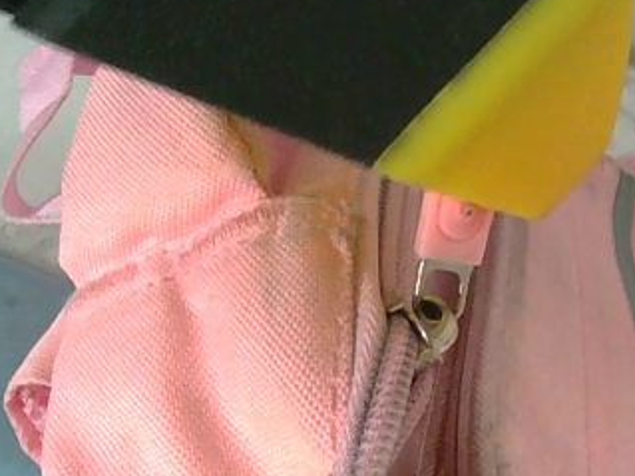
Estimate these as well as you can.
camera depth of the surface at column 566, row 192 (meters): 0.104
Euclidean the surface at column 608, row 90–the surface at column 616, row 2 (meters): 0.014
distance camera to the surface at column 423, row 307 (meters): 0.106
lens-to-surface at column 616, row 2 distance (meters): 0.078
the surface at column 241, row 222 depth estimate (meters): 0.109
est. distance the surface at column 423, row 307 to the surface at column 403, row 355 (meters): 0.009
